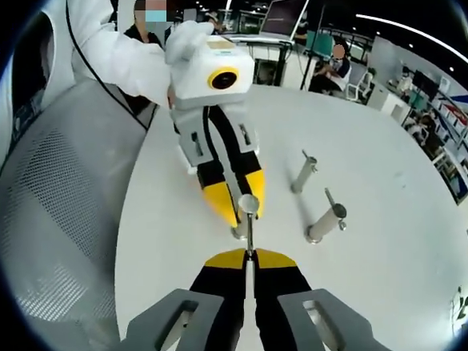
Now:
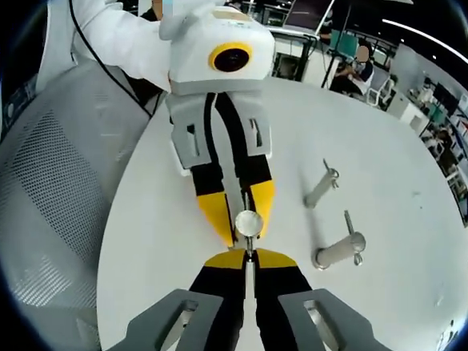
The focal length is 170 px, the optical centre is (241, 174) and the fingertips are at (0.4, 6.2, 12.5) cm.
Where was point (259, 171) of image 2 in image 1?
[250, 164]
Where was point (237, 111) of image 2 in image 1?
[228, 119]
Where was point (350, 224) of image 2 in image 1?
[330, 198]
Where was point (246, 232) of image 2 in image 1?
[247, 210]
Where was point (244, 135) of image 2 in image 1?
[236, 137]
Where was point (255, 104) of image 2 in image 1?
[243, 112]
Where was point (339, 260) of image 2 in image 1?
[328, 232]
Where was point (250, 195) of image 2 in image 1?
[245, 183]
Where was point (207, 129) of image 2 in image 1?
[207, 134]
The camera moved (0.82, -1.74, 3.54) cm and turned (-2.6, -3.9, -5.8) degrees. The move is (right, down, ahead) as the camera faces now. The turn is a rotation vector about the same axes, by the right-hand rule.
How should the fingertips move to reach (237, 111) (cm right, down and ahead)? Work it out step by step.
In image 1: (228, 119)
Lens distortion: small
Without the rotation = (228, 119) rotated by (2.6, 3.9, 5.8) degrees = (246, 110)
Disparity in x = 246 - 237 = 9 px, too small to triangulate
Estimated depth ≈ 13.5 cm
Right of the camera ≈ -0.4 cm
Down from the camera ≈ -5.2 cm
Offset = (right, down, depth) - fingertips = (-0.4, -5.2, 13.5) - (0.4, 6.2, 12.5) = (-0.8, -11.4, 1.0) cm
Would the fingertips close on that exact spot? no
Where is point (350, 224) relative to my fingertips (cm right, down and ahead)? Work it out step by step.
In image 1: (330, 198)
Lens distortion: too large to triangulate
Estimated depth ≈ 13.4 cm
Right of the camera ≈ 10.4 cm
Down from the camera ≈ 4.9 cm
Offset = (right, down, depth) - fingertips = (10.4, 4.9, 13.4) - (0.4, 6.2, 12.5) = (10.0, -1.3, 0.9) cm
Would the fingertips close on that exact spot? no
